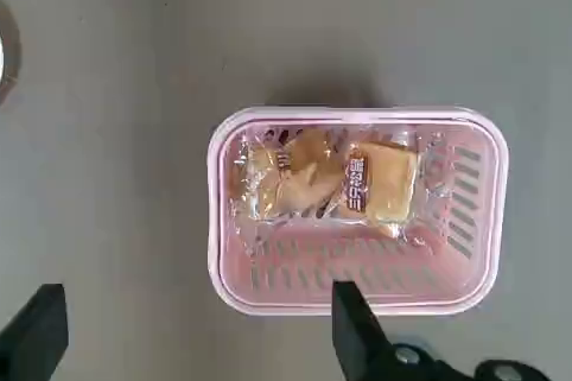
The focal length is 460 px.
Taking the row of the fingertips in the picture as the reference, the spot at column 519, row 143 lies above it.
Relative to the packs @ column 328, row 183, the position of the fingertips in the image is lower.
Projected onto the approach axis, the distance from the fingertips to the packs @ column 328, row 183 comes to 36.0 centimetres.
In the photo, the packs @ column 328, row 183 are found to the right of the gripper.
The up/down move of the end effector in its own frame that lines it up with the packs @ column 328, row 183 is 5.4 centimetres down.
